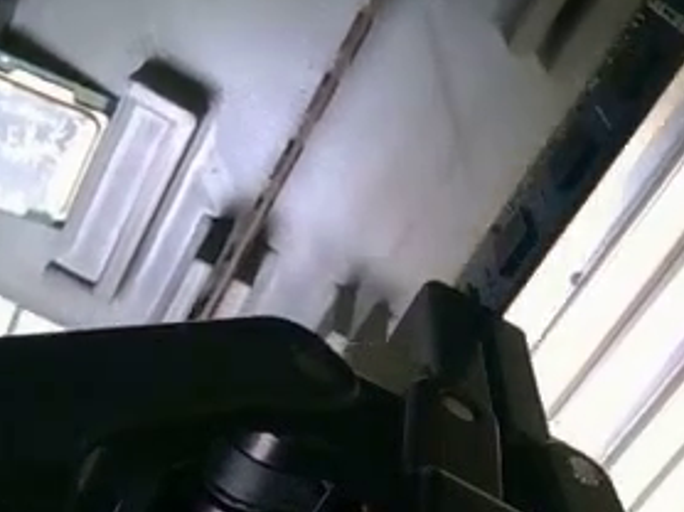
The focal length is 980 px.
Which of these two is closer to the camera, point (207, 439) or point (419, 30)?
point (207, 439)

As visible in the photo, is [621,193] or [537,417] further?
[621,193]

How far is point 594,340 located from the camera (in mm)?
259

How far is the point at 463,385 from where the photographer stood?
12.4 centimetres

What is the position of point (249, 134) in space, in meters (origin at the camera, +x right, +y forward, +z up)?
(-0.021, 0.238, 0.028)

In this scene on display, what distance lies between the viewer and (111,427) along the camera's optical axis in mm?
86

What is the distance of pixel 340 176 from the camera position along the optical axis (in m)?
0.239

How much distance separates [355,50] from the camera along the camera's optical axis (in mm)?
228

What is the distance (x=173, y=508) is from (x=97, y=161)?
0.149m

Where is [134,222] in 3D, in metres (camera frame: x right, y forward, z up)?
(-0.050, 0.242, 0.007)

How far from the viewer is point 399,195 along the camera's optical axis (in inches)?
9.43

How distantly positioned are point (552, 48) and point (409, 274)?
2.61 inches

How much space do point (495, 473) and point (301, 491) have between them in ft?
0.070

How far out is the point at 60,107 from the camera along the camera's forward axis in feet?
0.764

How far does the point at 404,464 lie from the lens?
0.097 meters

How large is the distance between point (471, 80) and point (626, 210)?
54 mm

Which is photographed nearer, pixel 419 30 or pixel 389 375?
pixel 389 375

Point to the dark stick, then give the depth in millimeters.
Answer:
(601, 109), 138 millimeters
